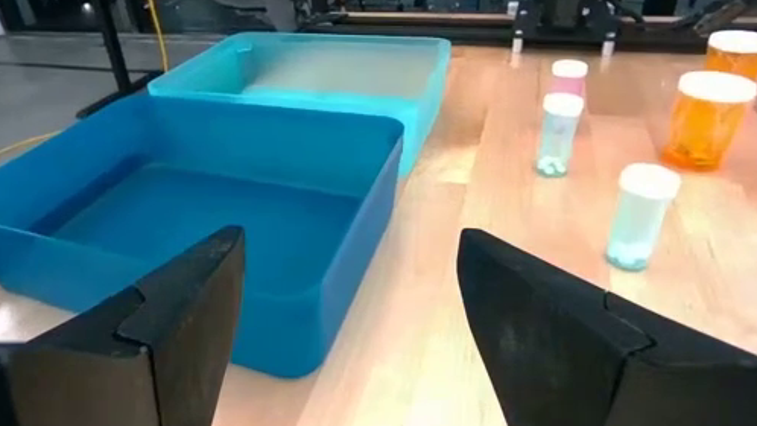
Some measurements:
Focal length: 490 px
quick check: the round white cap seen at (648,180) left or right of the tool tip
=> The round white cap seen at (648,180)? right.
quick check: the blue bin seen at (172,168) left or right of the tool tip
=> The blue bin seen at (172,168)? left.
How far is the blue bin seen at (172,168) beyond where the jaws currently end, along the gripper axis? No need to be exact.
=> About 33 cm, forward only.
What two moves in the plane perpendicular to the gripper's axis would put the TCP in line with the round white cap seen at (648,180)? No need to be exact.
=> It's 18 cm right and 4 cm down.
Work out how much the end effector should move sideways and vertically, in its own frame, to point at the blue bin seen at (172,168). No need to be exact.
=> The gripper should go 14 cm left and 10 cm down.
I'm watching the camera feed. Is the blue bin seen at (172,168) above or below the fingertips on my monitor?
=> In the photo, the blue bin seen at (172,168) is above the fingertips.
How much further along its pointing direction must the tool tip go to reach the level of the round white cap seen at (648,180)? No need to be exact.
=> Still 16 cm.
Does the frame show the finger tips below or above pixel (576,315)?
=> The finger tips appear above pixel (576,315) in the frame.
